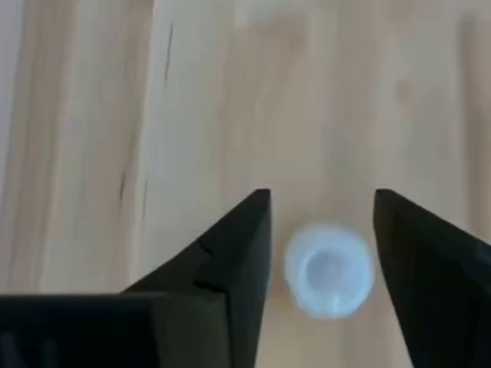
- axial distance tip to the white bottle at 327,254: 7.2 centimeters.
- Wrist image vertical direction from the gripper's centerline for the white bottle at 327,254: Down.
